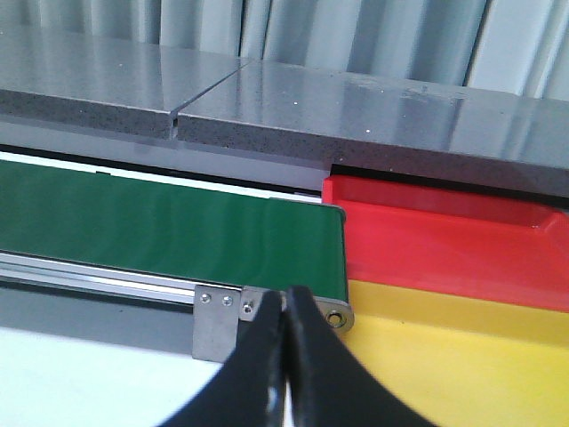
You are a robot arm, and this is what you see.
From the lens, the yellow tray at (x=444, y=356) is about 365 mm away.
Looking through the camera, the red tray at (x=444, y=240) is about 548 mm away.
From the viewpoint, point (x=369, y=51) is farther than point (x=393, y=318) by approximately 760 mm.
